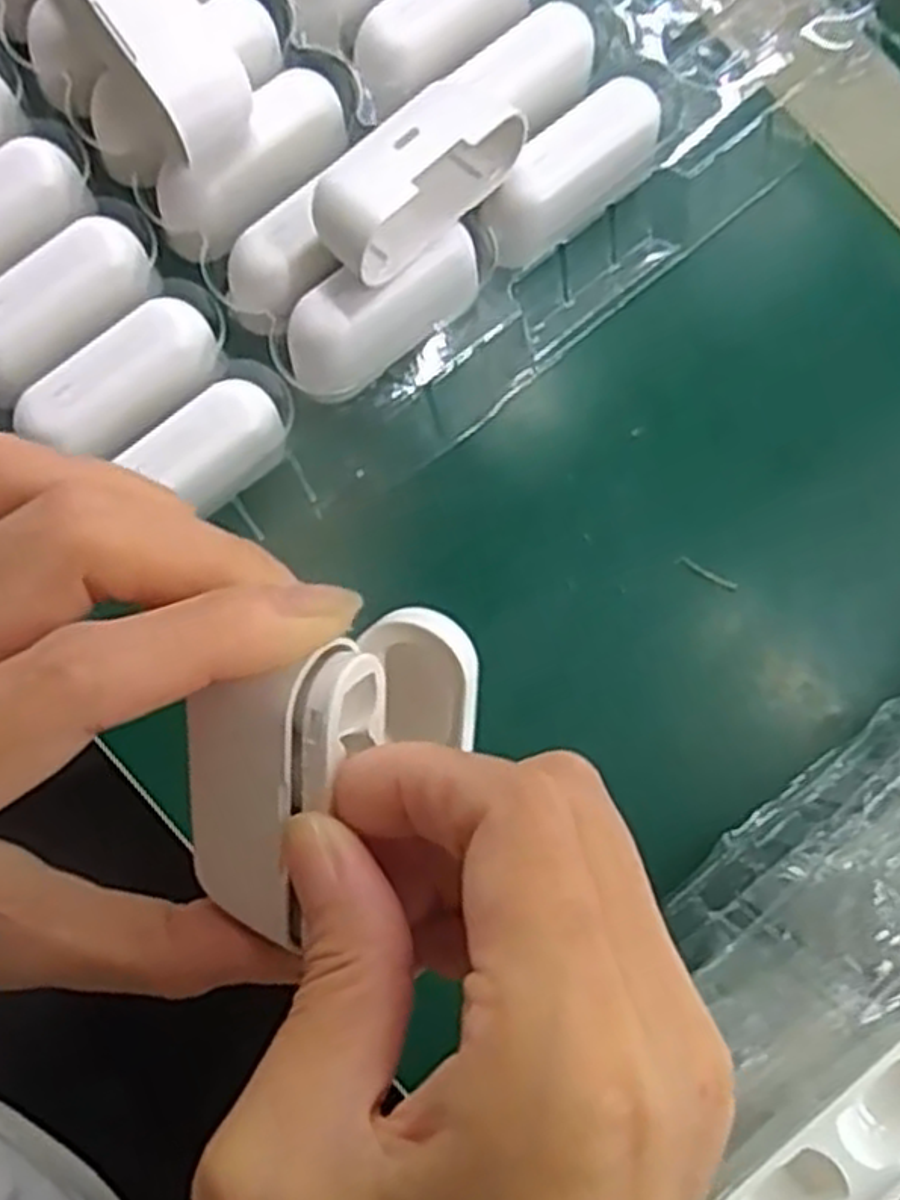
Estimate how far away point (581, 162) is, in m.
0.295
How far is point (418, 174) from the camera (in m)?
0.271
